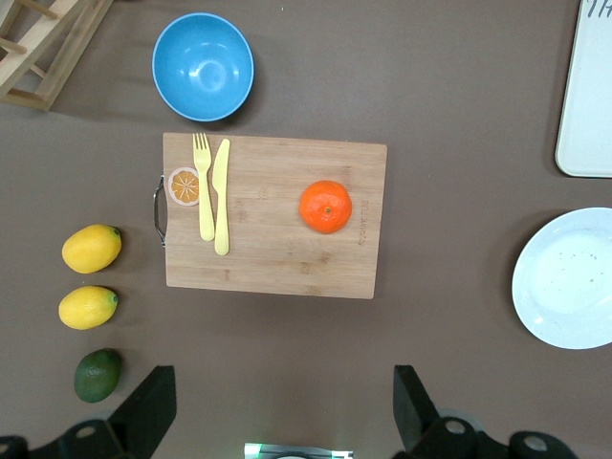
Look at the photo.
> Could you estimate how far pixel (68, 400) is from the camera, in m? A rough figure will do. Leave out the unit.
0.63
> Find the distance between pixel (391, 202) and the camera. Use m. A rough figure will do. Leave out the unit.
0.57
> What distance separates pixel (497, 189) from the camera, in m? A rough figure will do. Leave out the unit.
0.56
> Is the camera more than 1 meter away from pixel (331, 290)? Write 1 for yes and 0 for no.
0
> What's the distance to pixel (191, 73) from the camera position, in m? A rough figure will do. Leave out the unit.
0.52
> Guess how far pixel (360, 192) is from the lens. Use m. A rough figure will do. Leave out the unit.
0.55
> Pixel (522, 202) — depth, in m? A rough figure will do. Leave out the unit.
0.56
